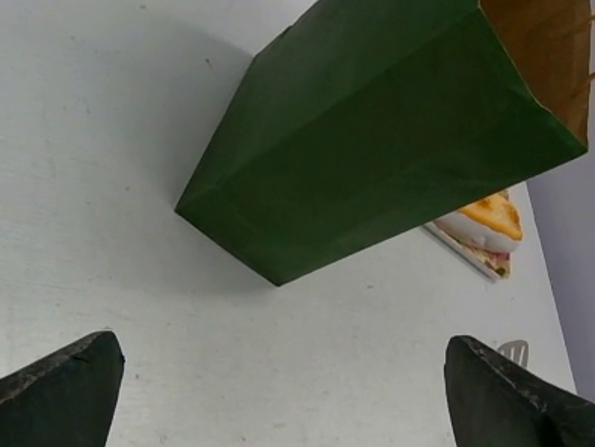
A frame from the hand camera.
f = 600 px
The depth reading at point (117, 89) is 46.9 cm.
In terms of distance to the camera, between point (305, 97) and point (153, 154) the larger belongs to point (153, 154).
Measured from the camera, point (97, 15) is 48.2 cm away.
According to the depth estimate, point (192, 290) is 44.7 cm from the camera.
